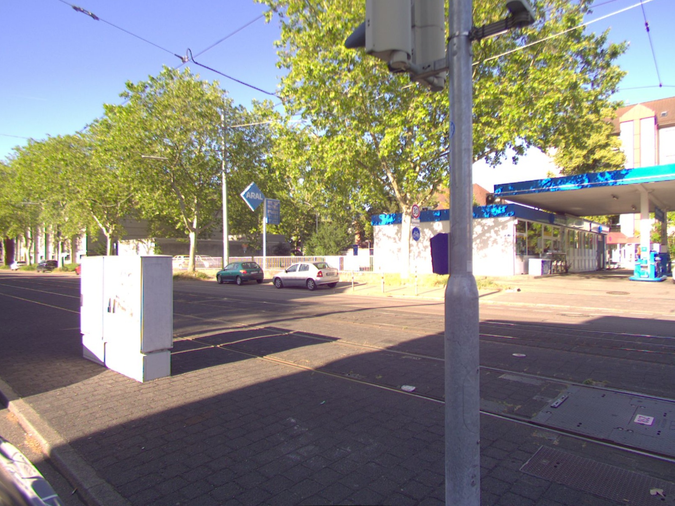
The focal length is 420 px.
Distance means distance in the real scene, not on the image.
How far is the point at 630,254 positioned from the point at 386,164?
1558 inches

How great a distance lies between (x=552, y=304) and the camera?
540 inches

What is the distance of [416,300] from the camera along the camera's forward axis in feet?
53.4

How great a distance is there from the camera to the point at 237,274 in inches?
1023

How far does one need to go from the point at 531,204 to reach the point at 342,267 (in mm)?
13409

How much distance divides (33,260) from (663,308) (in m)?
95.7

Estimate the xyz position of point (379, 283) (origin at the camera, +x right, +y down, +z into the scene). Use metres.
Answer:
(2.24, 1.54, 21.87)

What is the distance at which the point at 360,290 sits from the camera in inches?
800

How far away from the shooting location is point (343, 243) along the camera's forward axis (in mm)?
33460

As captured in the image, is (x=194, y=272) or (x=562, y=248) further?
(x=194, y=272)

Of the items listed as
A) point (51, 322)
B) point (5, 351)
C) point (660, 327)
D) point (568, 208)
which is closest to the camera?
point (5, 351)

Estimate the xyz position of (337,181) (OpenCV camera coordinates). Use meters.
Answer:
(0.02, -4.23, 25.55)

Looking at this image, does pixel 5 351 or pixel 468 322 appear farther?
pixel 468 322

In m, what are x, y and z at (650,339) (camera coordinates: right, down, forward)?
(5.07, 1.36, 6.68)

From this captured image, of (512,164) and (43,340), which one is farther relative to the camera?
(512,164)

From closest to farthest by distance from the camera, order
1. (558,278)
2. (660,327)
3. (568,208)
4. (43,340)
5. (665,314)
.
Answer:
(43,340) < (660,327) < (665,314) < (558,278) < (568,208)

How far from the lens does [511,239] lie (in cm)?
2252

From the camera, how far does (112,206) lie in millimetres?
42786

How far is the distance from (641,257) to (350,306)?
47646mm

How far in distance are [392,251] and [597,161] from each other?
38.5m

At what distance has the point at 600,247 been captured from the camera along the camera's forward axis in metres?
41.1

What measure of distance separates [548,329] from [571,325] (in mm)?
891

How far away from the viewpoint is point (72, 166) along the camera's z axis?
41.9 metres
